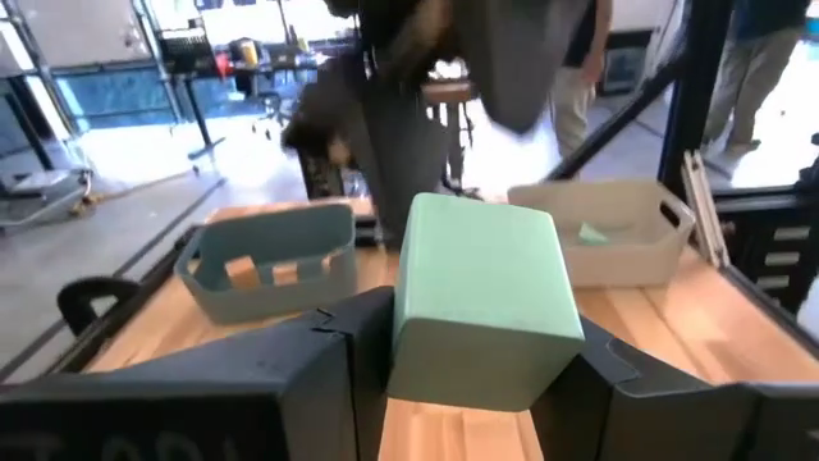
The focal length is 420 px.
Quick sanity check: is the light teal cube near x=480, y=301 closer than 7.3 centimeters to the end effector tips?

yes

